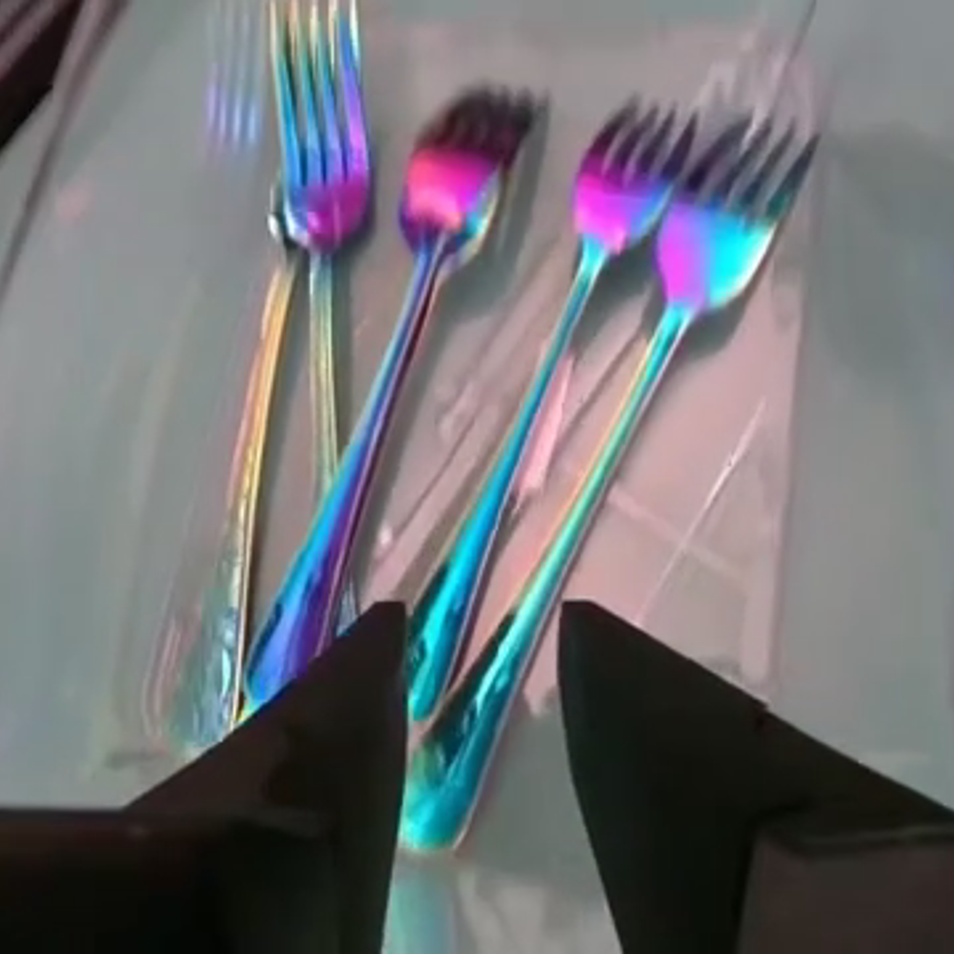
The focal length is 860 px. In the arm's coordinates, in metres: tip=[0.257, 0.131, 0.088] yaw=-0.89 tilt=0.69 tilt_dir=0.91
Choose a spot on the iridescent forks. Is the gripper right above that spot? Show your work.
Iridescent forks: pixel (385, 396)
Spot straight below the gripper: (525, 696)
Error right in the picture: about -0.031 m
Error up in the picture: about 0.073 m
Picture right, in the arm's axes = (cos(yaw), sin(yaw)) = (cos(-0.89), sin(-0.89)) = (0.629, -0.777)
Picture up, in the arm's axes = (-sin(yaw), cos(yaw)) = (0.777, 0.629)
Move = error right * picture right + error up * picture up = -0.031 * (0.629, -0.777) + 0.073 * (0.777, 0.629) = (0.037, 0.070) m
Goal = tip + move = (0.257, 0.131) + (0.037, 0.070) = (0.294, 0.201) m
Distance to move = sqrt(0.037^2 + 0.070^2) = 0.079 m
Lined up (within 0.02 m)? 0.079 >= 0.02, so no
